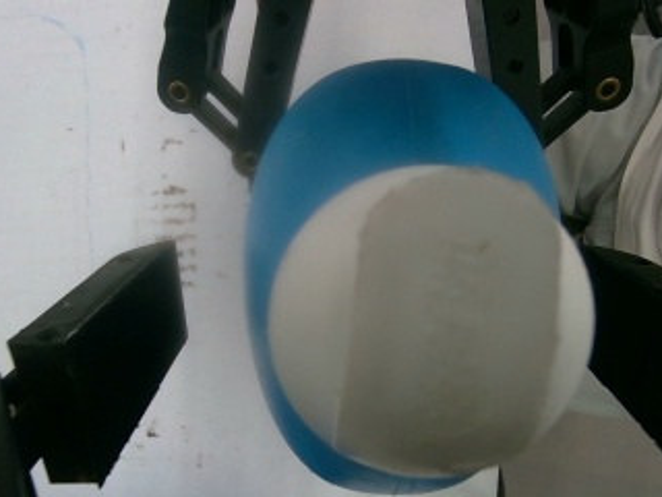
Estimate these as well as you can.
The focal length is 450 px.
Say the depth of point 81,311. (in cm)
I'd say 8.3cm.
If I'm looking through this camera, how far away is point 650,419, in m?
It's about 0.093m away.
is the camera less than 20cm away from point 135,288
Yep
